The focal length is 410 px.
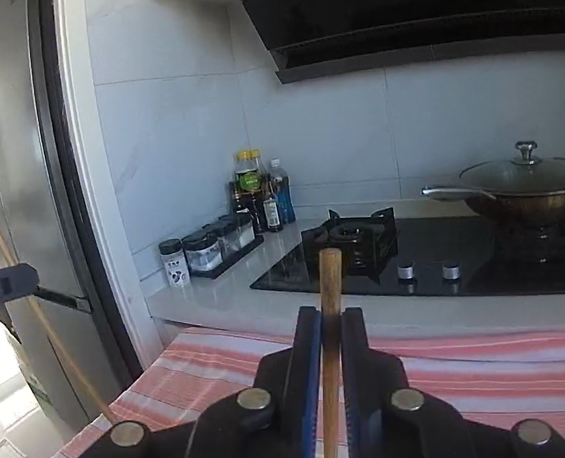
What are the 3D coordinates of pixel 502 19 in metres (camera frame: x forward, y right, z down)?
(0.780, 0.514, -0.500)

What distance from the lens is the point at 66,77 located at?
2.434ft

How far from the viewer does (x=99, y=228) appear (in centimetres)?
83.8

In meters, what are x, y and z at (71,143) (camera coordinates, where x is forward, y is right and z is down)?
(0.786, -0.457, -0.177)

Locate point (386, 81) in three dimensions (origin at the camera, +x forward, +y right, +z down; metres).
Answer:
(1.075, 0.287, -0.415)

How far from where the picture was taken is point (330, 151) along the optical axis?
1226 millimetres

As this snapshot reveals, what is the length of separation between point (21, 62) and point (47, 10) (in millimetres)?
209

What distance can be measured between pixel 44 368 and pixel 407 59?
1.735 meters

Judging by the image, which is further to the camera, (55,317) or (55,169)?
(55,317)

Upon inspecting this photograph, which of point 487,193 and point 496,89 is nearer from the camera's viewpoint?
point 487,193

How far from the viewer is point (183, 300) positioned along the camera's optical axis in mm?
895

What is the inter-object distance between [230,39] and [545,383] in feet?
4.147

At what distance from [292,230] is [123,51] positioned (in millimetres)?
698

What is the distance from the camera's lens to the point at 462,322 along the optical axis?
0.599 meters

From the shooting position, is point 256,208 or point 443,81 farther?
point 256,208

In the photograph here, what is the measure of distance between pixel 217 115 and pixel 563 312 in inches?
41.08

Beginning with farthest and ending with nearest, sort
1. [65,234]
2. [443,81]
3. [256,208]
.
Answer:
1. [256,208]
2. [443,81]
3. [65,234]

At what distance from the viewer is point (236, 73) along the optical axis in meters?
1.273

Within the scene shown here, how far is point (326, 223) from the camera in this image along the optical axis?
106.0 centimetres

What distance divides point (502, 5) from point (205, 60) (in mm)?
834

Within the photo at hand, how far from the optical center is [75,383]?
127.6cm

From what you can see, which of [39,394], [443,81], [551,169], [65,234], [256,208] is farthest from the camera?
[39,394]

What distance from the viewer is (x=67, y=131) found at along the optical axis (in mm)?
781
